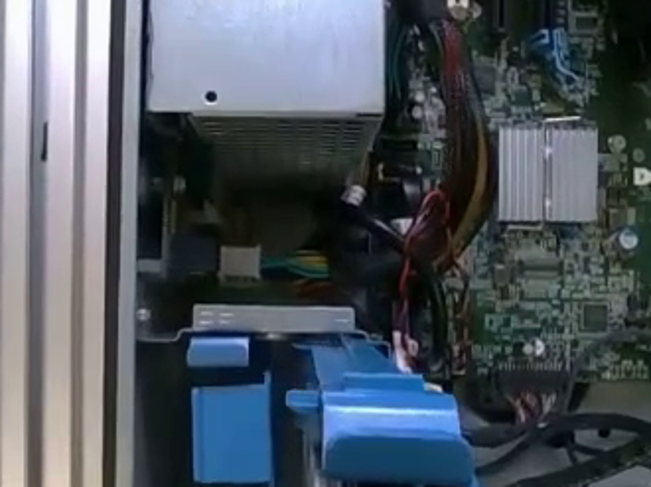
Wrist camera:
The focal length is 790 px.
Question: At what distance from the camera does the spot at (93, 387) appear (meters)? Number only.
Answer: 0.357

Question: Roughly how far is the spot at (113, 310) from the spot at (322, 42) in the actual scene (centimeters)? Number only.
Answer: 8.9

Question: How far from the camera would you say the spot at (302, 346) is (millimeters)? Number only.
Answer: 213

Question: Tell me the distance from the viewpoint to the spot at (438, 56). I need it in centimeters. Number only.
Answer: 28.8

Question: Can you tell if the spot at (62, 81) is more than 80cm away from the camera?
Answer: No

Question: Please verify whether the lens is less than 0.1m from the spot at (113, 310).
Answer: No

